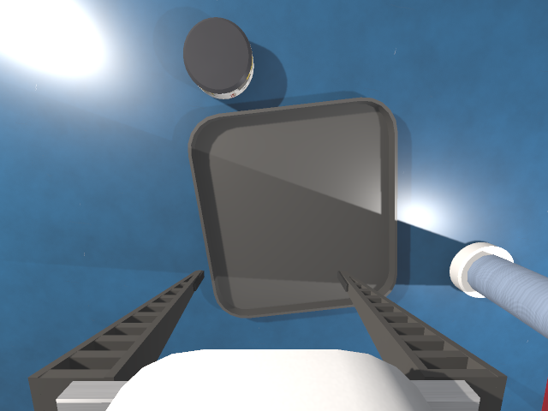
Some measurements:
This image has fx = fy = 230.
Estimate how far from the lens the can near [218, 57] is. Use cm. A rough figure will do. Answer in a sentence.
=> The camera is separated from the can near [218, 57] by 28cm.
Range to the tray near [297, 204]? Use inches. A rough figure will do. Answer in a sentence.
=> The distance between the lens and the tray near [297, 204] is 14in.
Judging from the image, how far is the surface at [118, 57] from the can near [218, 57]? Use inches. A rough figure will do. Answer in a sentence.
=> From the surface at [118, 57] to the can near [218, 57] it is 6in.
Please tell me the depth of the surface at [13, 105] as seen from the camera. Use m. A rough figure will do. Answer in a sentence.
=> Seen from the camera, the surface at [13, 105] lies at a depth of 0.32m.
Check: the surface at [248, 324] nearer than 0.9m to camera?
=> yep
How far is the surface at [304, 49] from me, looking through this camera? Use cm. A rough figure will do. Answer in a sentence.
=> The surface at [304, 49] is at a depth of 31cm.
